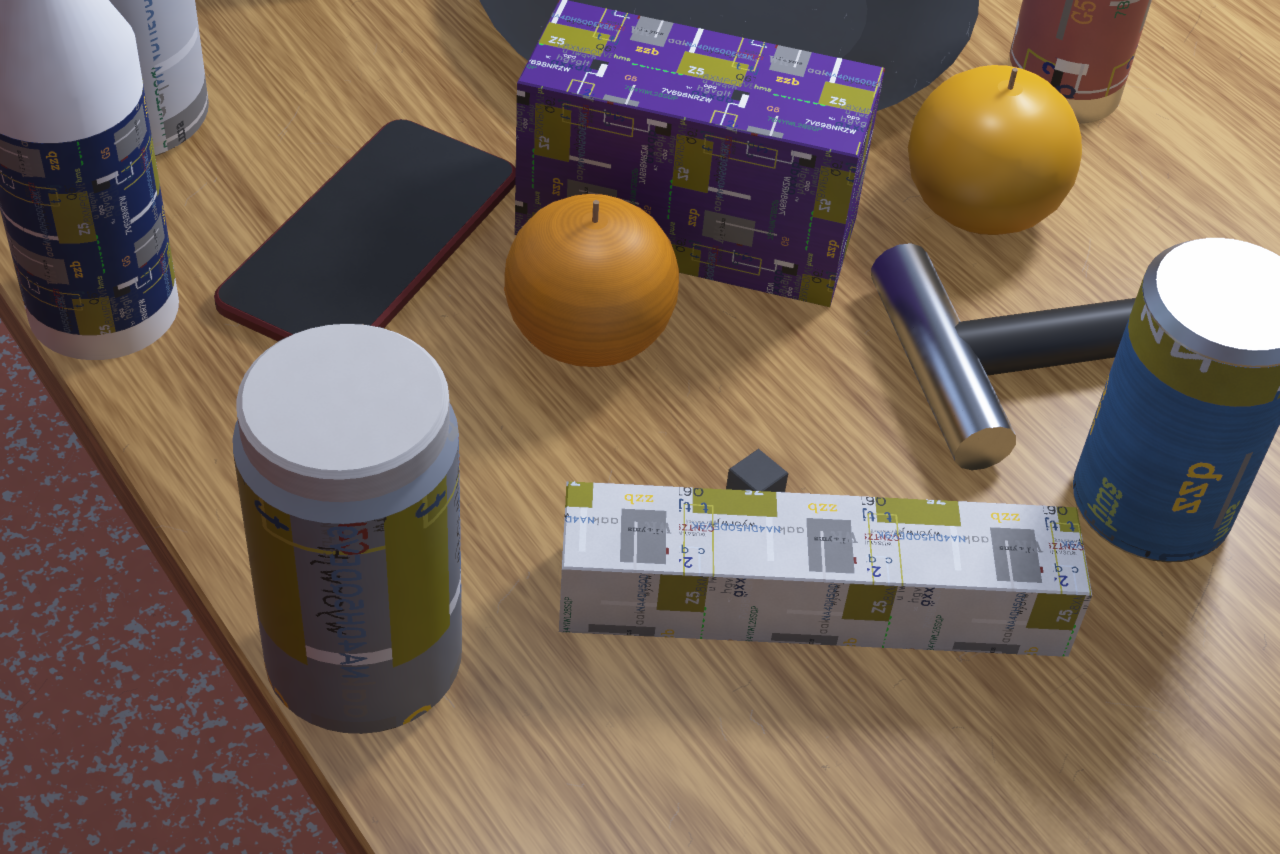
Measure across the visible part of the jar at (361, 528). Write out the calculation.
True size ≈ 7.0 cm
Edge pixels: (245, 531), (459, 526)
Size in pixels = √((459 - 245)² + (531 - 526)²) = 214 px
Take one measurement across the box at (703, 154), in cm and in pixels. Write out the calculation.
True size ≈ 15.1 cm
Edge pixels: (516, 115), (861, 188)
Size in pixels = √((861 - 516)² + (188 - 115)²) = 353 px
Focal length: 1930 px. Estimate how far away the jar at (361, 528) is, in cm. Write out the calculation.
Depth = focal length · true size / size in pixels = 1930 · 7.0 / 214 = 63.1 cm
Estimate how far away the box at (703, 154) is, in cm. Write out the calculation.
Depth = focal length · true size / size in pixels = 1930 · 15.1 / 353 = 82.6 cm
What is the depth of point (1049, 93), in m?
0.861
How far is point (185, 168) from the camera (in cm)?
89.6
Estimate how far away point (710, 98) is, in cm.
81.3
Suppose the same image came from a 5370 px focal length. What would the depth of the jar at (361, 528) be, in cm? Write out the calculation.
Depth = focal length · true size / size in pixels = 5370 · 7.0 / 214 = 175.7 cm
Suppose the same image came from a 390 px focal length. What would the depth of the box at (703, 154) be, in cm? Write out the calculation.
Depth = focal length · true size / size in pixels = 390 · 15.1 / 353 = 16.7 cm
